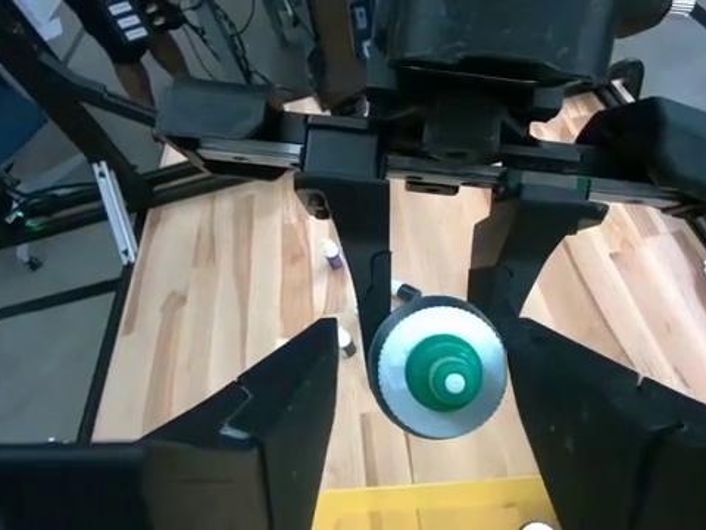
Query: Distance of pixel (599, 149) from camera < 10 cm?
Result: no
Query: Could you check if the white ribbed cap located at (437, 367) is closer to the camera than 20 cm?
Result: yes
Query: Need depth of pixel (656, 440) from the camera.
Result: about 5.8 cm
